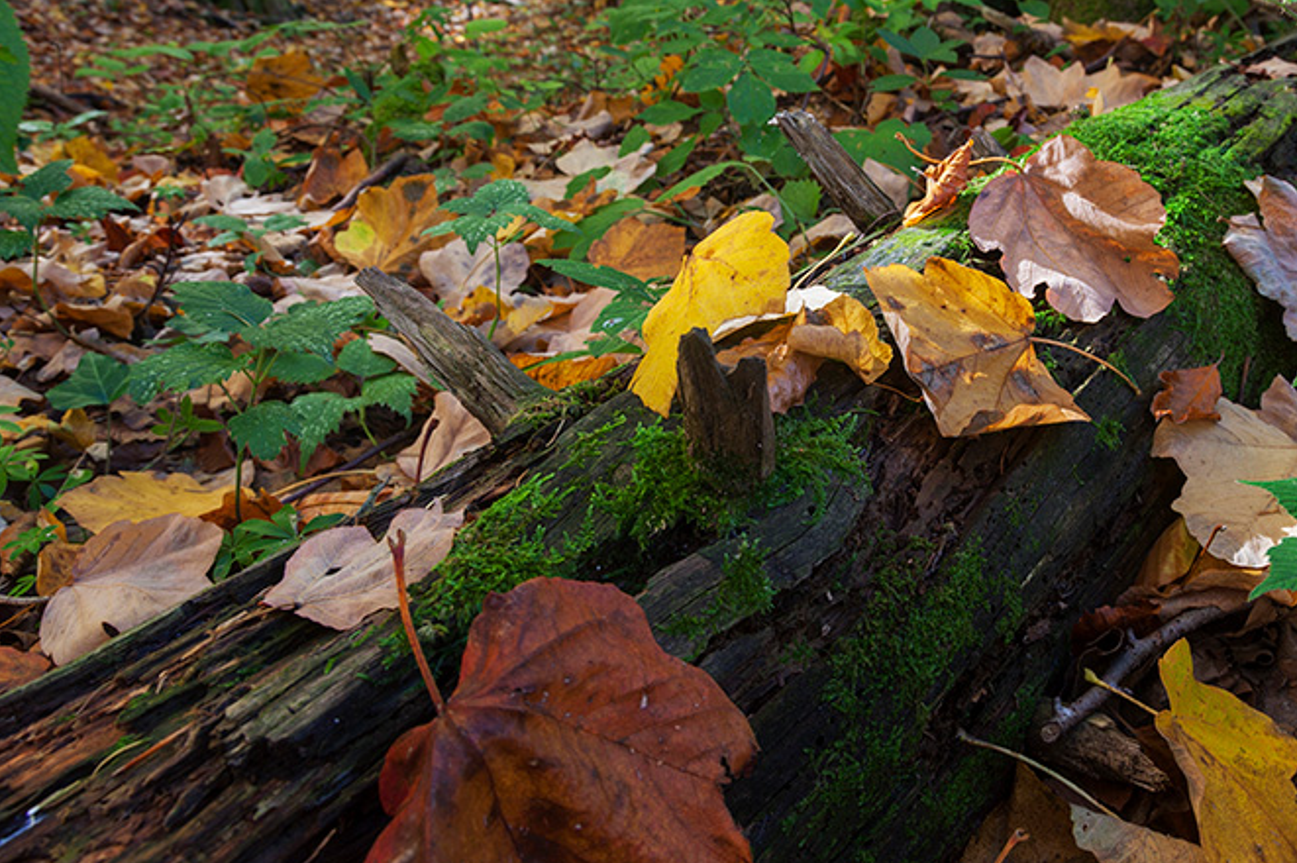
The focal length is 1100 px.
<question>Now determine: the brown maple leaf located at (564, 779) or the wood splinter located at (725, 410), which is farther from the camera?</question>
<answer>The wood splinter.</answer>
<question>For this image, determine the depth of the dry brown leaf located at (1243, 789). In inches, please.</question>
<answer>Around 18.4 in.</answer>
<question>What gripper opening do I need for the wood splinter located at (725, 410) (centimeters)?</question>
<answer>Around 3.7 cm.</answer>
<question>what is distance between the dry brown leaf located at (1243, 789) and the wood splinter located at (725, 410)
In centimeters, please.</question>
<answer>Around 27.4 cm.</answer>
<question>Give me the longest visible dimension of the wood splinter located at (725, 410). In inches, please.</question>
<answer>Around 2.7 in.</answer>
